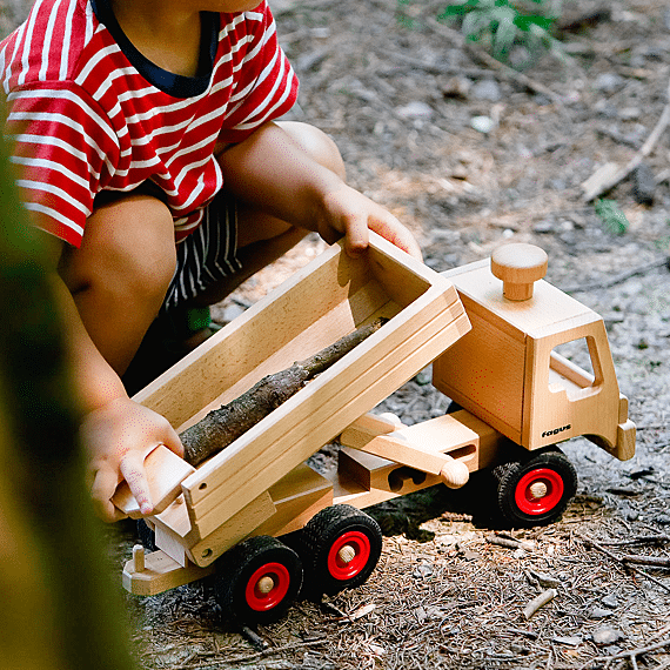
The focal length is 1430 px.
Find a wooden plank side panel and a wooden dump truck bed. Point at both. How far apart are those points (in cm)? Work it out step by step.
Wooden plank side panel: at (323, 410), depth ≈ 109.6 cm
Wooden dump truck bed: at (316, 403), depth ≈ 108.9 cm
Offset in the image plane ≈ 0.8 cm
Depth offset = 109.6 - 108.9 = 0.7 cm
Straight-line distance = sqrt(offset in the image plane^2 + depth offset^2) = sqrt(0.8^2 + 0.7^2) = 1.1 cm
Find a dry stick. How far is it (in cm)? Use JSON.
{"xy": [265, 399], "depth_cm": 115.4}
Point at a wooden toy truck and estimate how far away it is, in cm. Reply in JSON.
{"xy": [376, 454], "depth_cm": 116.3}
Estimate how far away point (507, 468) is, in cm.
120.4
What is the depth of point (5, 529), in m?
0.537
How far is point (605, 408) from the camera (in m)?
1.221
